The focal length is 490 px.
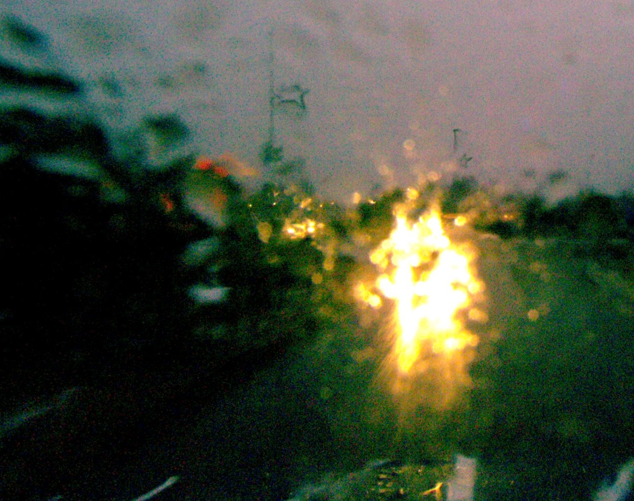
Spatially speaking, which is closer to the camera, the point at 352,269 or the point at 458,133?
the point at 352,269

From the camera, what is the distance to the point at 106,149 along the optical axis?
16788mm

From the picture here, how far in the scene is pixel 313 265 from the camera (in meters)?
14.8

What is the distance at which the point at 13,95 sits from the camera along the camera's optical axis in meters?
16.9

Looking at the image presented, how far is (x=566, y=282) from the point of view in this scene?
9.52m

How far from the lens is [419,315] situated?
7.78 m

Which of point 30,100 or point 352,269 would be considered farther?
point 30,100

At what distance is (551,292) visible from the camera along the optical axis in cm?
874

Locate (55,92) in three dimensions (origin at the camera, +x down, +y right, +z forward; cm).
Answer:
(-455, -695, 1656)

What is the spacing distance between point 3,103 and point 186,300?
875cm

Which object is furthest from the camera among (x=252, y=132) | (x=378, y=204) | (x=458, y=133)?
(x=378, y=204)

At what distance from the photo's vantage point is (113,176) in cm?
1738

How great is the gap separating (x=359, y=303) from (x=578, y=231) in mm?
15305

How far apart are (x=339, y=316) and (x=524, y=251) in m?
15.0

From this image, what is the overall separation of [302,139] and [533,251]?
11.5 m

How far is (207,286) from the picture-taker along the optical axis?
12.6m

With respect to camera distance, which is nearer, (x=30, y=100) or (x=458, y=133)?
(x=30, y=100)

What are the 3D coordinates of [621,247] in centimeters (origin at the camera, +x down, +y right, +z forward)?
(3, 1170, 1687)

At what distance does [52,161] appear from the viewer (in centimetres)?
1670

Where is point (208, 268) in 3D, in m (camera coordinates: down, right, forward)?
(0.47, -2.78, 15.65)

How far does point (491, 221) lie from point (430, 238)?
9537 millimetres

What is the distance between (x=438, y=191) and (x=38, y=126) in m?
43.0

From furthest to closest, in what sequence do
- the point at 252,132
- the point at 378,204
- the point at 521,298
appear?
the point at 378,204, the point at 252,132, the point at 521,298
